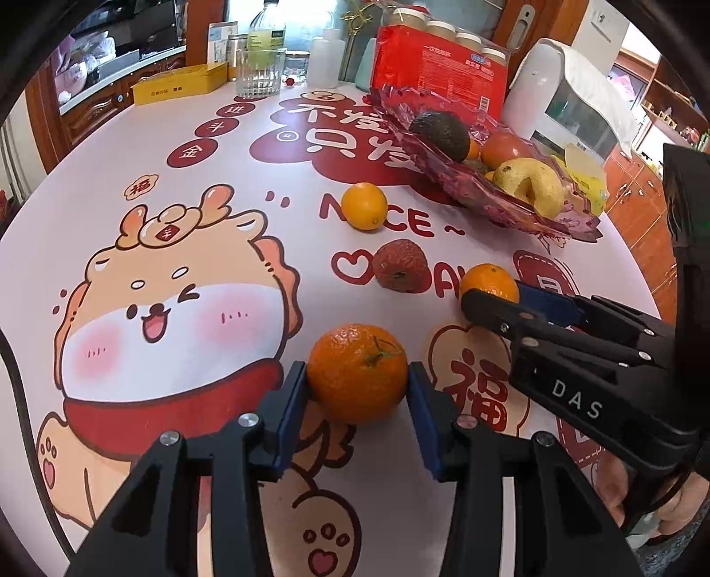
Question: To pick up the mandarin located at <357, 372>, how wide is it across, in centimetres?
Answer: Maybe 4.0 cm.

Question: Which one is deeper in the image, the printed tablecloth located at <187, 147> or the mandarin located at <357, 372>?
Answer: The printed tablecloth is the farther one.

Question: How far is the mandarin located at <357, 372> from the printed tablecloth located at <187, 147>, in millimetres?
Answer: They're about 292 mm apart.

